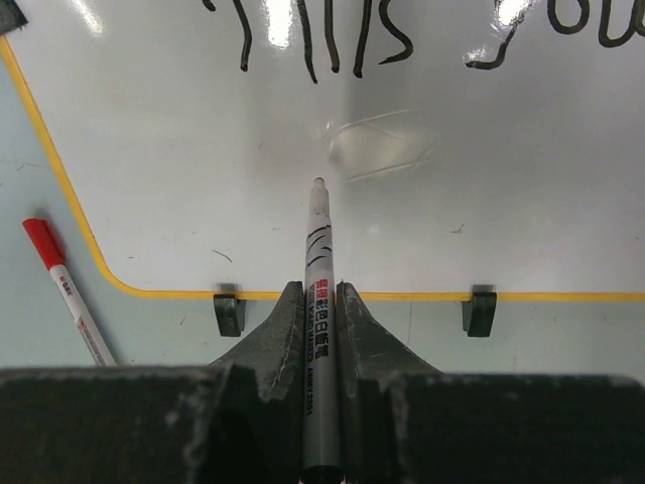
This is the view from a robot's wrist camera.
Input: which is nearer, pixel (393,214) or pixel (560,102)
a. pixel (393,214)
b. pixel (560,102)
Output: b
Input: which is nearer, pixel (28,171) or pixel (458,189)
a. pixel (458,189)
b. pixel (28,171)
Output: a
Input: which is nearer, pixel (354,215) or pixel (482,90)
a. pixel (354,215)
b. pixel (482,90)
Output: b
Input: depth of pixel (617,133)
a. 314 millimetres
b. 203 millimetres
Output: b
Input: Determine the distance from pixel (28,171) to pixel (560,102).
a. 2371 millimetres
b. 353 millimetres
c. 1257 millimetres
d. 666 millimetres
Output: b
